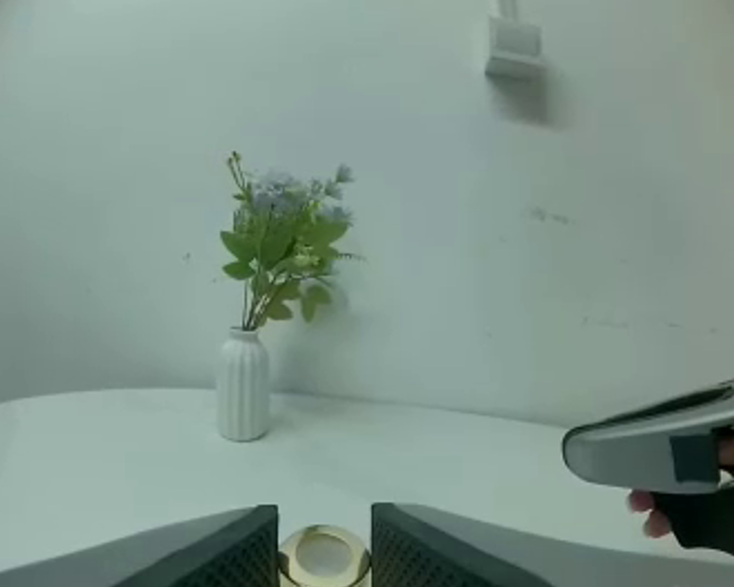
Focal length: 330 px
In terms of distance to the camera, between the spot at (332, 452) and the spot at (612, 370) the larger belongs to the spot at (612, 370).
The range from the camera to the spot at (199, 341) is 518 millimeters.
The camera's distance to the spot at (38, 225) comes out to 536 millimeters.
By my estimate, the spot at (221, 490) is 232 millimeters from the camera.
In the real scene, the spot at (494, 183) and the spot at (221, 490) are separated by 523 millimeters, point to point.
